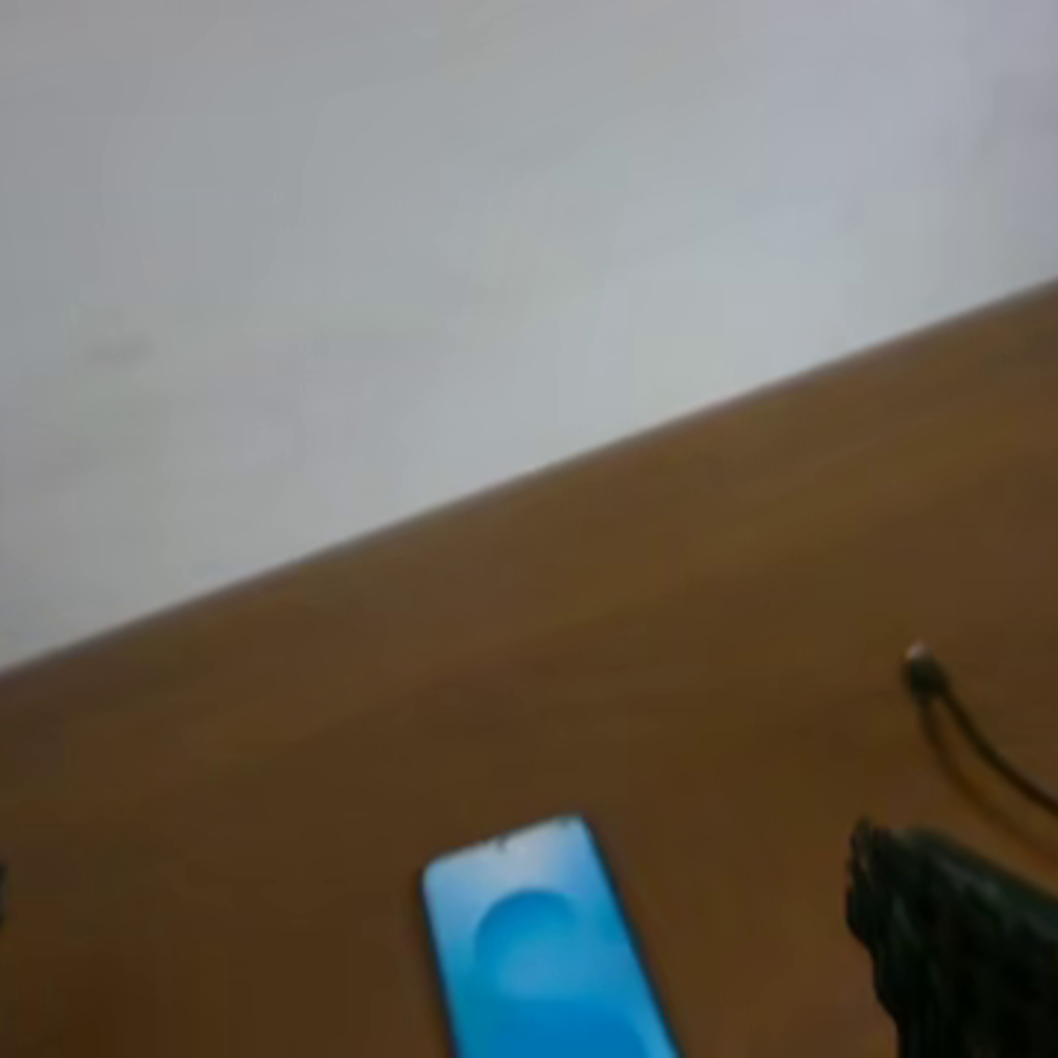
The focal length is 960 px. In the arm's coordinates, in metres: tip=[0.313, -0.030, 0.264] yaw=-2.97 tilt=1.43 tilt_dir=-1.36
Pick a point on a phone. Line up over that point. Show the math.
Phone: pixel (542, 971)
Going straight down, the gripper lands: below the image
Error right in the image ≈ -0.035 m
Error up in the image ≈ 0.147 m
Image right, in the arm's axes = (cos(yaw), sin(yaw)) = (cos(-2.97), sin(-2.97)) = (-0.985, -0.171)
Image up, in the arm's axes = (-sin(yaw), cos(yaw)) = (0.171, -0.985)
Move = error right × image right + error up × image up = -0.035 × (-0.985, -0.171) + 0.147 × (0.171, -0.985) = (0.060, -0.139) m
Goal = tip + move = (0.313, -0.030) + (0.060, -0.139) = (0.373, -0.169) m
Length of the move = √(0.060² + (-0.139)²) = 0.151 m
Lined up to begin with (within 0.02 m)? 0.151 ≥ 0.02, so no
